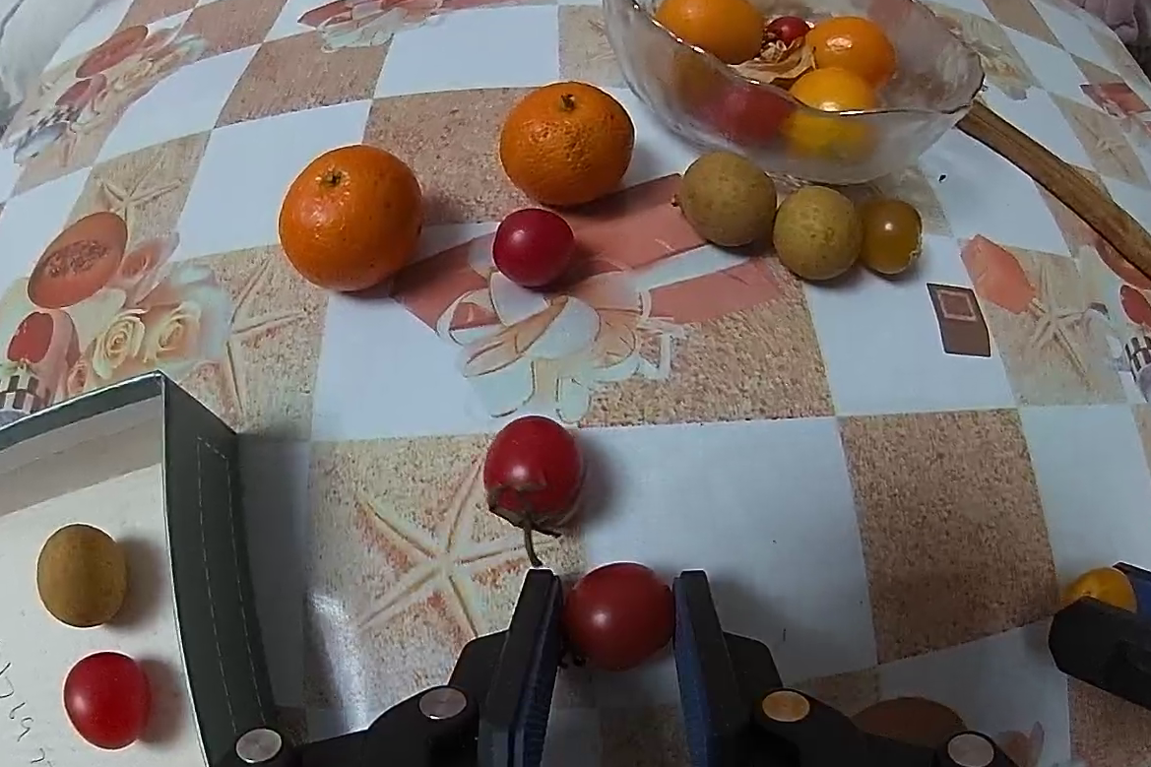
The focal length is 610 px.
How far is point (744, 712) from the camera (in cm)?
7.8
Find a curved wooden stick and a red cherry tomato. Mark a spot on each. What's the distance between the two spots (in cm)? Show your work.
Curved wooden stick: pixel (982, 122), depth ≈ 19.9 cm
Red cherry tomato: pixel (533, 247), depth ≈ 14.4 cm
Offset across the image ≈ 19.5 cm
Depth offset = 19.9 - 14.4 = 5.5 cm
Straight-line distance = sqrt(offset across the image^2 + depth offset^2) = sqrt(19.5^2 + 5.5^2) = 20.3 cm
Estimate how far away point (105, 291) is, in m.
0.14
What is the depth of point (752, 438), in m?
0.15
